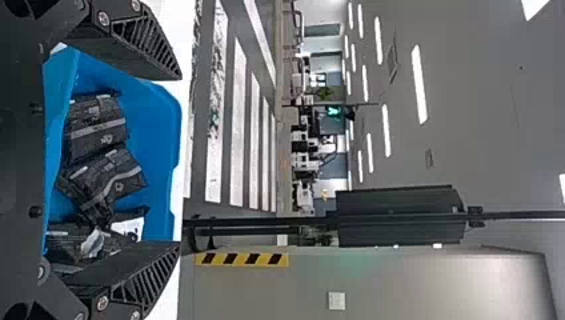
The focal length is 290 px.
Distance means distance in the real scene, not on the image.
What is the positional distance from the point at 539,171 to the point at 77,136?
109.87 inches

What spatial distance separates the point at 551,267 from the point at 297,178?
20.014 feet

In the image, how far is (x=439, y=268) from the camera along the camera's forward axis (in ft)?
7.172

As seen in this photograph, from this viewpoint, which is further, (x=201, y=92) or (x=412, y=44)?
(x=412, y=44)

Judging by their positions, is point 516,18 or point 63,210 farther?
point 516,18

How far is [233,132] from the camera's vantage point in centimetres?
366.3

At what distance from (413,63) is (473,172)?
2354 mm

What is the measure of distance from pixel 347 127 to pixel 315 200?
7.108 feet

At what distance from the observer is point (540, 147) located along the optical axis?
6.979 feet

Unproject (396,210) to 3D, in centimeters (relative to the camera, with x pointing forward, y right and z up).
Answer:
(165.8, 62.8, -29.5)

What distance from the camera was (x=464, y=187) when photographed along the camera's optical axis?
3288mm

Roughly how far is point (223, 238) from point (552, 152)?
9.735 ft

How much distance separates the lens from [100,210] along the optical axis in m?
0.372

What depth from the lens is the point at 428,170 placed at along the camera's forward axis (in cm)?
433.1

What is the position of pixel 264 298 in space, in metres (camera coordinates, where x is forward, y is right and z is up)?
(2.308, -0.180, -1.117)

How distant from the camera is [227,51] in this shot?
3.474m

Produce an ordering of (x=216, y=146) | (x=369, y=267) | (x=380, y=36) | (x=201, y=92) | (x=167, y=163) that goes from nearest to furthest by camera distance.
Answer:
(x=167, y=163) → (x=369, y=267) → (x=201, y=92) → (x=216, y=146) → (x=380, y=36)

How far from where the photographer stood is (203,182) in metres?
2.679

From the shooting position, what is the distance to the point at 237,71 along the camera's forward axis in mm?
3930

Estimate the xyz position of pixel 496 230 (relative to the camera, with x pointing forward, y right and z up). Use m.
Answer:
(2.688, 1.962, -0.669)

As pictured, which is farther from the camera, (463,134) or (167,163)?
(463,134)

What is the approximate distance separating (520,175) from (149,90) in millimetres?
2850

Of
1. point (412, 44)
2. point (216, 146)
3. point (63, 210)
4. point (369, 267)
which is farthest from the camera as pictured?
point (412, 44)
